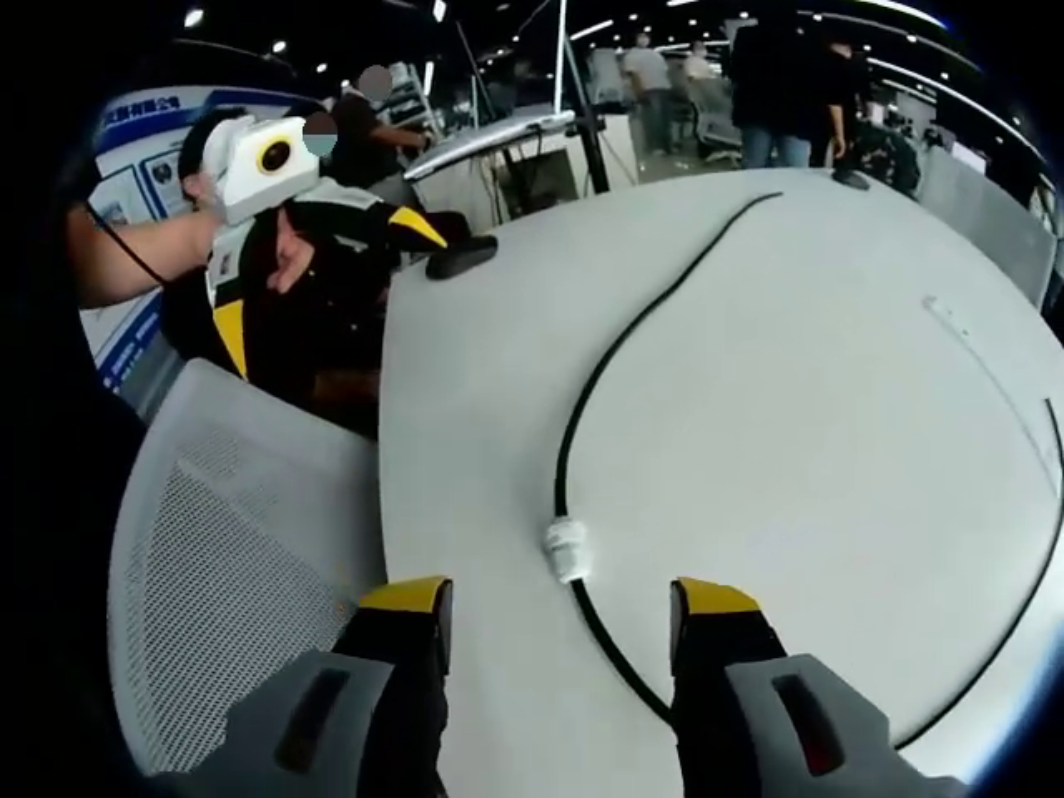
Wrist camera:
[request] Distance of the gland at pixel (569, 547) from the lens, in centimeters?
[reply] 16.0
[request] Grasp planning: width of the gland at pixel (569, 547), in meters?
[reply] 0.020
